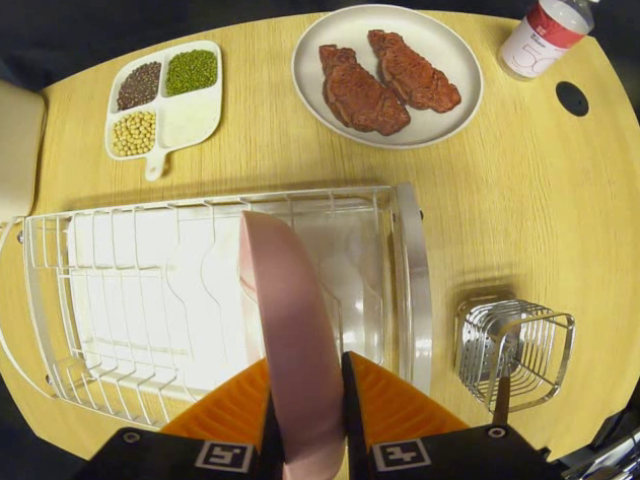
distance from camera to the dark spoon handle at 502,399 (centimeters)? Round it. 21 centimeters
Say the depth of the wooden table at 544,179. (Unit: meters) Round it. 0.30 meters
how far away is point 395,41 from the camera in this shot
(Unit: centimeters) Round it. 29 centimeters
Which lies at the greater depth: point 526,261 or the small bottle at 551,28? point 526,261
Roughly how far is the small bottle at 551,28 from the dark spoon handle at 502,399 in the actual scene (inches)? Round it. 15 inches
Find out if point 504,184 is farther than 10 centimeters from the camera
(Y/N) Y
